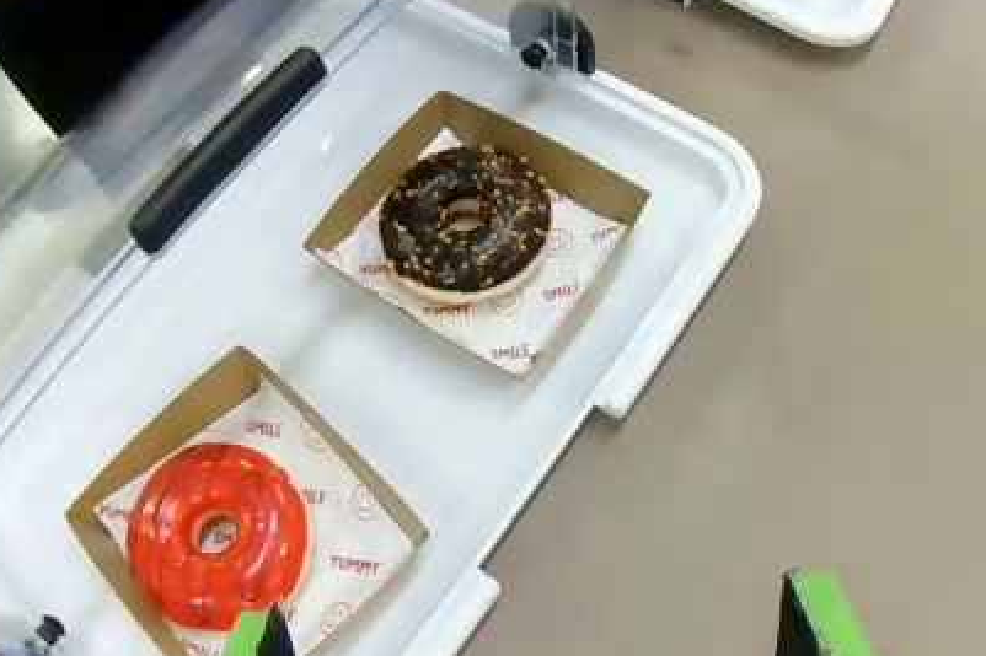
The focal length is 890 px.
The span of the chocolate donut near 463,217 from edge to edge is 9.0 centimeters.
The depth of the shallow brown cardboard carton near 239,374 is 44.5 centimeters.
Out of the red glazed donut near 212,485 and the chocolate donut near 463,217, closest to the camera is the red glazed donut.
